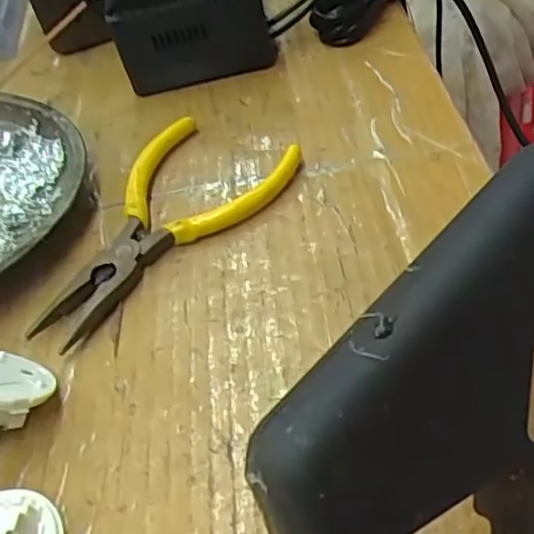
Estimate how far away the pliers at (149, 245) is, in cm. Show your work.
Edge pixels: (28, 339), (297, 145)
Actual size across the view: about 13.5 cm
Size in the image = sqrt((297 - 28)^2 + (339 - 145)^2) = 332 px
Focal length: about 650 px
Distance from the camera = focal length * actual size / size in the image = 650 * 13.5 / 332 = 26.4 cm
